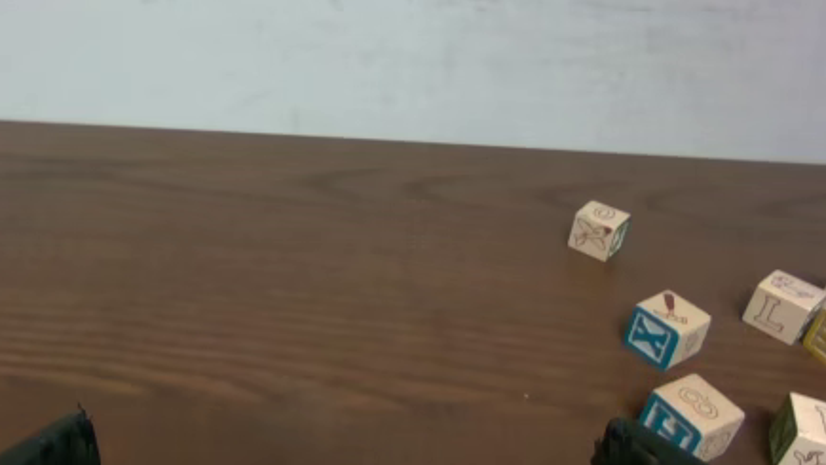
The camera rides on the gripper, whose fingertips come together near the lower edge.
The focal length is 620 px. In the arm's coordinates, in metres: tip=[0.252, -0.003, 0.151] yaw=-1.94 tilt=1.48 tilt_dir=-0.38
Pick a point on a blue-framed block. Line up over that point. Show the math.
Blue-framed block: pixel (654, 336)
Spot straight below the gripper: below the image
Gap right in the image ≈ 0.184 m
Gap up in the image ≈ 0.205 m
Image right, in the arm's axes = (cos(yaw), sin(yaw)) = (cos(-1.94), sin(-1.94)) = (-0.361, -0.933)
Image up, in the arm's axes = (-sin(yaw), cos(yaw)) = (0.933, -0.361)
Move = gap right · image right + gap up · image up = 0.184 · (-0.361, -0.933) + 0.205 · (0.933, -0.361) = (0.125, -0.246) m
Goal = tip + move = (0.252, -0.003) + (0.125, -0.246) = (0.377, -0.249) m
Length of the move = √(0.125² + (-0.246)²) = 0.276 m
Lined up before the move (within 0.02 m)? 0.276 ≥ 0.02, so no
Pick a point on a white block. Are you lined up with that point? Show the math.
White block: pixel (785, 304)
Spot straight below the gripper: below the image
Gap right in the image ≈ 0.275 m
Gap up in the image ≈ 0.232 m
Image right, in the arm's axes = (cos(yaw), sin(yaw)) = (cos(-1.94), sin(-1.94)) = (-0.361, -0.933)
Image up, in the arm's axes = (-sin(yaw), cos(yaw)) = (0.933, -0.361)
Move = gap right · image right + gap up · image up = 0.275 · (-0.361, -0.933) + 0.232 · (0.933, -0.361) = (0.117, -0.340) m
Goal = tip + move = (0.252, -0.003) + (0.117, -0.340) = (0.369, -0.343) m
Length of the move = √(0.117² + (-0.340)²) = 0.360 m
Lined up (within 0.02 m)? 0.360 ≥ 0.02, so no
